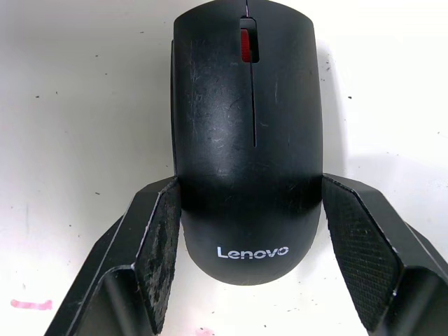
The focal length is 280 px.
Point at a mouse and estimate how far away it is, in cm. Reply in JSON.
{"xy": [246, 113], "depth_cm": 9.5}
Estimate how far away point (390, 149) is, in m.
0.126
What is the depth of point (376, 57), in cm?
12.3
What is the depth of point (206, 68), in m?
0.098
